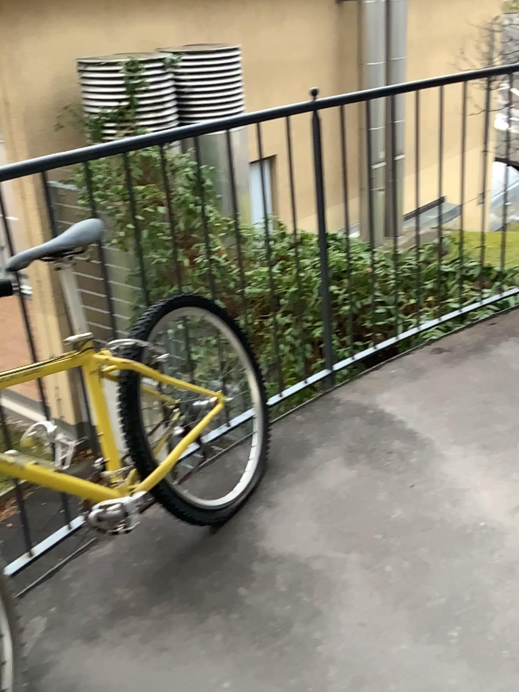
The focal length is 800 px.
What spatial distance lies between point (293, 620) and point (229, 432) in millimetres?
696

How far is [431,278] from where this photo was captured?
3.22m

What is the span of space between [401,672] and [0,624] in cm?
83

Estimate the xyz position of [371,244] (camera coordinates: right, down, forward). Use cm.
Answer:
(42, -38, 295)

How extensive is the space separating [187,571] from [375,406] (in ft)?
3.23

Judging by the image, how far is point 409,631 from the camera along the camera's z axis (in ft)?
5.94

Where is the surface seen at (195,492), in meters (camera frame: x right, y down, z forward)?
(-0.18, 0.42, 2.30)

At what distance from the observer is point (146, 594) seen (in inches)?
77.5

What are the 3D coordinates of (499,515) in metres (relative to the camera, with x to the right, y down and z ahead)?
(0.65, 0.46, 2.17)

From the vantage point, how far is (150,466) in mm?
2055

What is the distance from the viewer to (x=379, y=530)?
7.04ft

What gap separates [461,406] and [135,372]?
121 cm

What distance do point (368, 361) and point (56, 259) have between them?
55.2 inches

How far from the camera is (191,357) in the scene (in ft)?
7.63

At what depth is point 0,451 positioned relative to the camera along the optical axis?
5.49ft

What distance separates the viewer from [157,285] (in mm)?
2262

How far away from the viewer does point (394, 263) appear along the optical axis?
3.05 metres

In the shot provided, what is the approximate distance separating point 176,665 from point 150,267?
3.39 feet
